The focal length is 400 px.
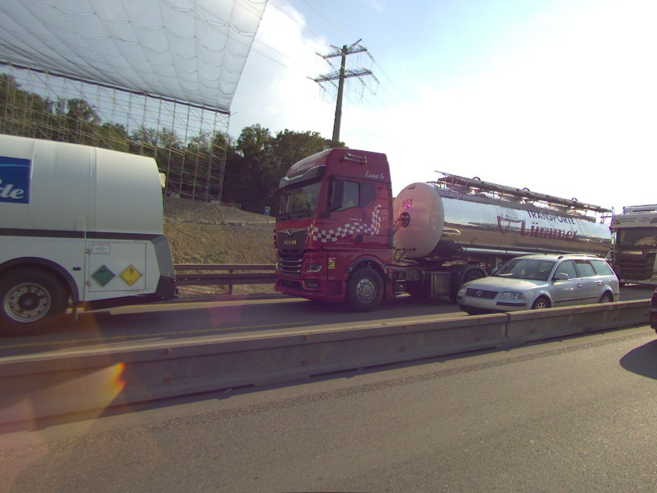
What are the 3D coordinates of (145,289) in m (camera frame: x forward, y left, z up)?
(7.34, 3.32, -0.76)

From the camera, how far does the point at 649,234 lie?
746 inches

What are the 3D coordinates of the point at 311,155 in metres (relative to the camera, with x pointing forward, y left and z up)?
(9.69, 0.39, 2.10)

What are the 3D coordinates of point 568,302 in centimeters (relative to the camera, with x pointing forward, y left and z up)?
(773, -459, -102)

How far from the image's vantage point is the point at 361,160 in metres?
9.67

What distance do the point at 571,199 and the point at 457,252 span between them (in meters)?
6.38

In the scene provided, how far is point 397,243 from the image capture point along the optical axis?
12.3 meters

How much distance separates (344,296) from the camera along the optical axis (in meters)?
9.44

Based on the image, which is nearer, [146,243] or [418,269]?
[146,243]

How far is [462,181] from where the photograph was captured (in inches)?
472

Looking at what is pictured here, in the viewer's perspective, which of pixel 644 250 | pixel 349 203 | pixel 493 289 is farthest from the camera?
pixel 644 250

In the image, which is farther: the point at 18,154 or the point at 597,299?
the point at 597,299

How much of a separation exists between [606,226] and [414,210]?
1083 cm

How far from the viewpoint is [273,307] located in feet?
31.0

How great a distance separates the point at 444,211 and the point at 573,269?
3448 millimetres

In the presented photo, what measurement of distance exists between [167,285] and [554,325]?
283 inches

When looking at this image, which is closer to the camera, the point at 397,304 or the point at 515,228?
the point at 397,304

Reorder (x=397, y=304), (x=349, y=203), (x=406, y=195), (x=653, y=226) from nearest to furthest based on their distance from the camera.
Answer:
(x=349, y=203) < (x=397, y=304) < (x=406, y=195) < (x=653, y=226)

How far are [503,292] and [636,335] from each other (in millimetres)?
2251

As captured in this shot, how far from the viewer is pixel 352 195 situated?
9708 mm

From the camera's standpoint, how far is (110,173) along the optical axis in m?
7.16

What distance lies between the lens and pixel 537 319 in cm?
711

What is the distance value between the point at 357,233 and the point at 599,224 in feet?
40.3
